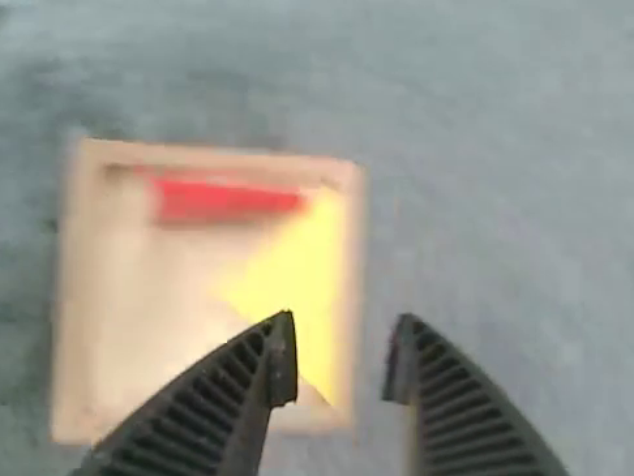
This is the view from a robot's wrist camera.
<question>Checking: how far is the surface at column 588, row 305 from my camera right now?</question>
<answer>Looks like 30.6 centimeters.</answer>
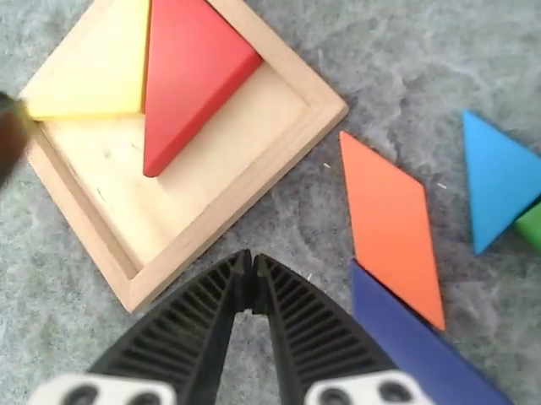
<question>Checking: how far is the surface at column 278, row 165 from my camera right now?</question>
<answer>Looks like 14.8 centimeters.</answer>
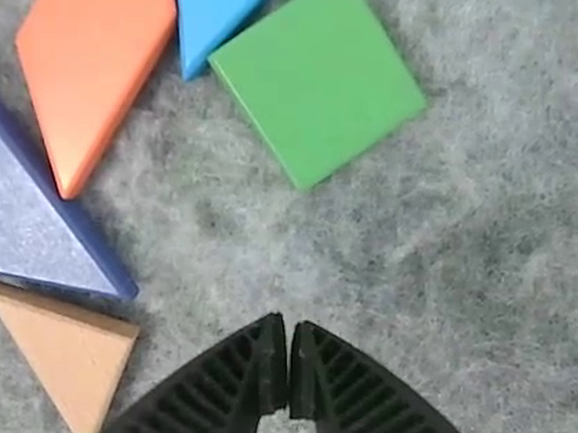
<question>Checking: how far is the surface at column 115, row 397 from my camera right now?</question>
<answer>Looks like 16.0 centimeters.</answer>
